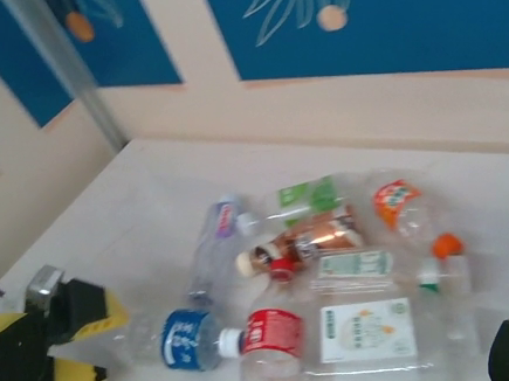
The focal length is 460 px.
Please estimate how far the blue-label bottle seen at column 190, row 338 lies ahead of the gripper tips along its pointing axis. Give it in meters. 0.287m
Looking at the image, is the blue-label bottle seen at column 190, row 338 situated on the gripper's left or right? Left
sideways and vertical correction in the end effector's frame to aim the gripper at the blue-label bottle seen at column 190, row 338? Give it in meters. Left by 0.078m, down by 0.305m
